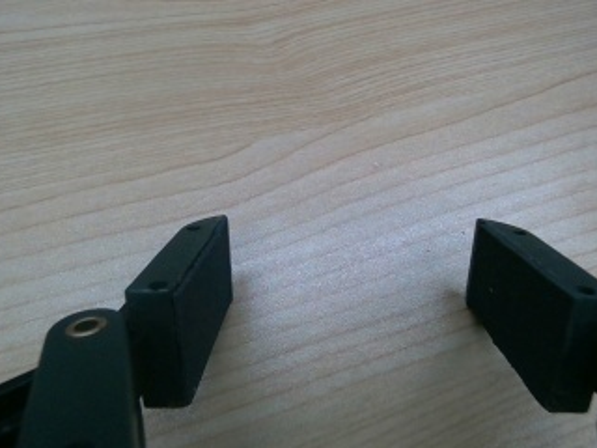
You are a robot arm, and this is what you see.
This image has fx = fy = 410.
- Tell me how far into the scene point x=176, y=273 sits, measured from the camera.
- Around 71mm
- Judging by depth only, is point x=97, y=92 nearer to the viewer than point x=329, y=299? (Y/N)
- N
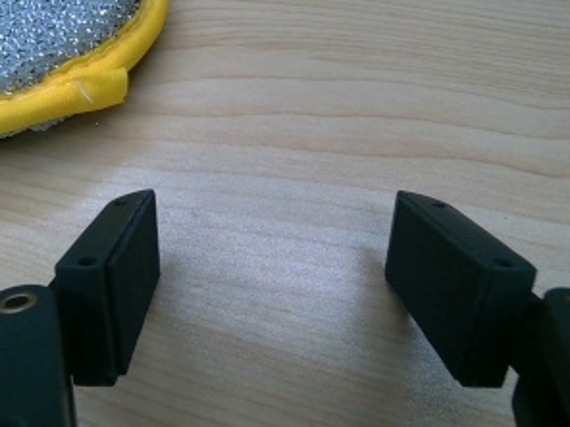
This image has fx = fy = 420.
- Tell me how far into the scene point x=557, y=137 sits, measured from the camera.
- Around 137mm
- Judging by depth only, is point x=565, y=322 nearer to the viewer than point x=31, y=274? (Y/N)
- Y
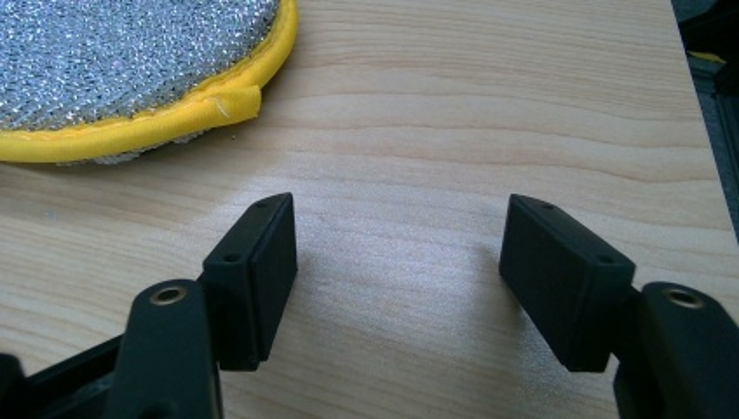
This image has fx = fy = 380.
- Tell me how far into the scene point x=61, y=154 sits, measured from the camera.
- Around 103mm
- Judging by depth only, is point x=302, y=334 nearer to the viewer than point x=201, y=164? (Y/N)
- Y
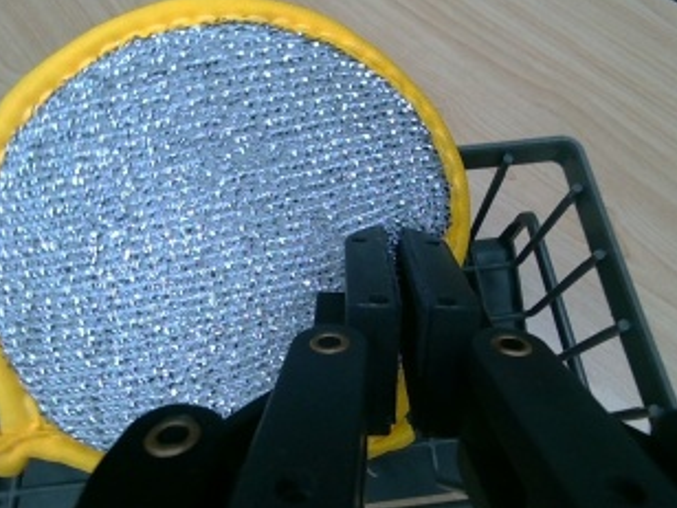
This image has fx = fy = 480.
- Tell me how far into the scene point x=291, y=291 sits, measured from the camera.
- Around 116mm
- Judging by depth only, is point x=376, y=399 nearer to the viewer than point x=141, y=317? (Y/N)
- Y
